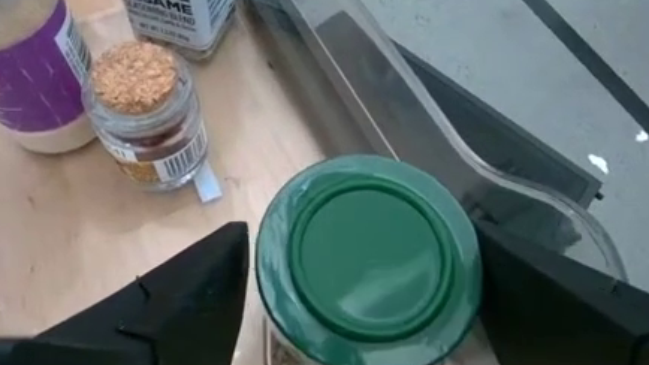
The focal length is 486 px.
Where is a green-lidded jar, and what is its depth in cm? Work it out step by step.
Position in the image: (368, 257)
Edges: (256, 267), (481, 267)
Span in the image = 481 − 256 = 225 px
Actual span ≈ 4.2 cm
Depth = focal length × actual span / span in the image = 486 × 4.2 / 225 = 9.1 cm
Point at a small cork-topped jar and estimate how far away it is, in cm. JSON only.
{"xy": [141, 109], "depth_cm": 17.2}
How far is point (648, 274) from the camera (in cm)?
111.0
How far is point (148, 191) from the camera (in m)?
0.214
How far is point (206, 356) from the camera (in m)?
0.076
